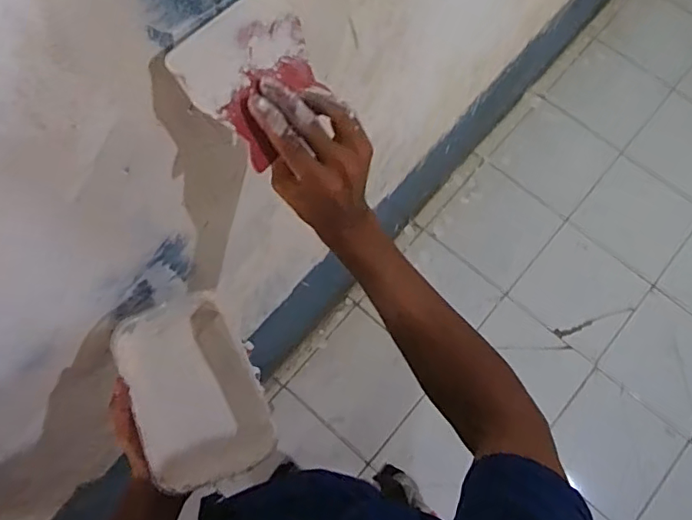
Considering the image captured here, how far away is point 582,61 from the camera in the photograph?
200.4 cm

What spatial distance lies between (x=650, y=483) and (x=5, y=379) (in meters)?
1.65

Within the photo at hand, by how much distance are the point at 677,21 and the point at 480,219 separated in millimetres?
994

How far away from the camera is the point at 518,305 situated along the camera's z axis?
1.69m

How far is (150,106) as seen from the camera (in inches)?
16.84

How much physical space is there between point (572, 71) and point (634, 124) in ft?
0.94

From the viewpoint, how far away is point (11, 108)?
337 mm

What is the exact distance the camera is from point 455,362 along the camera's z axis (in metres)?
0.49

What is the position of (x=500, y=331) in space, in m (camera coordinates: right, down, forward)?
(0.459, 0.211, 1.684)

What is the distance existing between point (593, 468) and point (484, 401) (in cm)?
135.2

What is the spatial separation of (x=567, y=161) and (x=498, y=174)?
23.1 cm

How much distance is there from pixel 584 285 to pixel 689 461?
551 millimetres

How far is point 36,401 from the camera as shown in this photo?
0.59 meters

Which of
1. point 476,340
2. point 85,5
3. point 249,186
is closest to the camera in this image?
point 85,5

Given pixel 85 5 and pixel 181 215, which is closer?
pixel 85 5

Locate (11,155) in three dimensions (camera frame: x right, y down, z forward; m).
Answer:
(-0.212, -0.066, 0.358)

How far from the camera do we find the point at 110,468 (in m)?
0.90

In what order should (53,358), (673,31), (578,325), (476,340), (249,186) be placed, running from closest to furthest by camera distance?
(476,340) → (53,358) → (249,186) → (578,325) → (673,31)

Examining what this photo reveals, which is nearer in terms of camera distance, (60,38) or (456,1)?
(60,38)

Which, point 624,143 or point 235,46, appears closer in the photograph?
point 235,46

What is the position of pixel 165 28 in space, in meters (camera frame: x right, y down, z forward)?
(-0.125, -0.160, 0.391)

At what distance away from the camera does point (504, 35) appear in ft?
3.73

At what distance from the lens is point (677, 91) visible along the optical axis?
2.10 m
